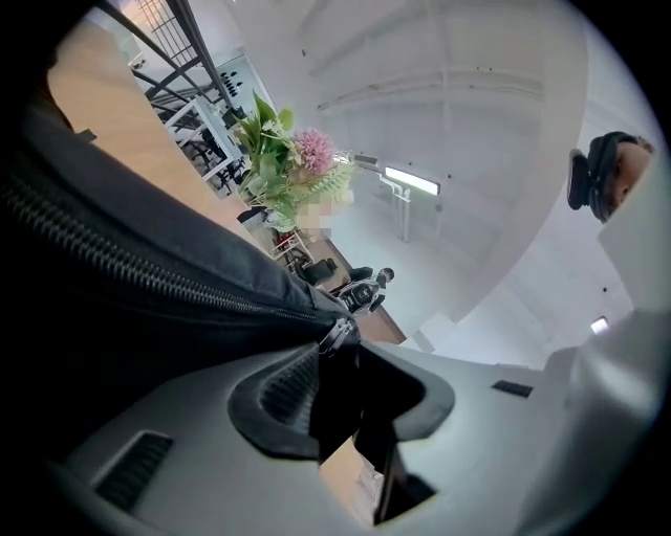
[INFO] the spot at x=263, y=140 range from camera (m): 0.19
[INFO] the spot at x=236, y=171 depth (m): 2.37
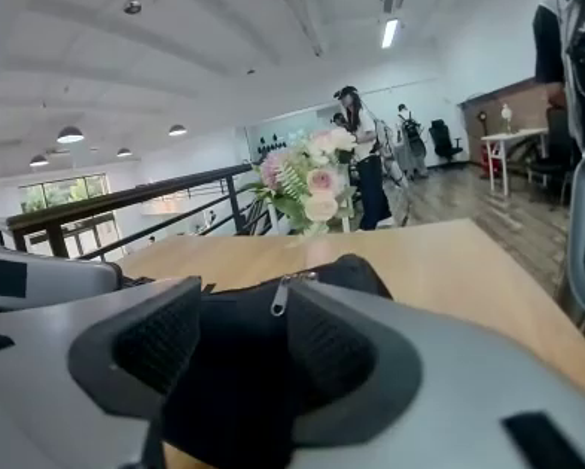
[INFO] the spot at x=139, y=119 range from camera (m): 4.61
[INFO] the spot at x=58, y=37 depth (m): 1.27
